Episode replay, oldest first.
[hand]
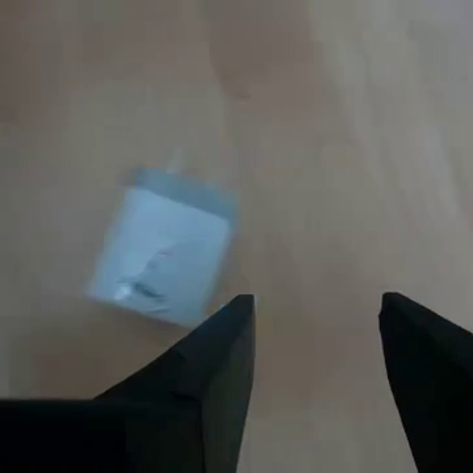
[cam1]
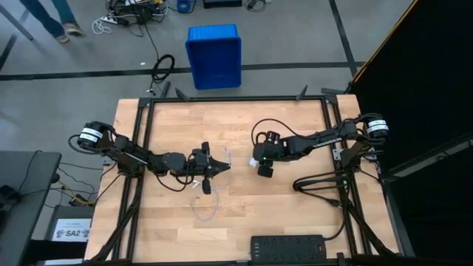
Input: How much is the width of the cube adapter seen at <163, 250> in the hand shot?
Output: 0.040 metres.
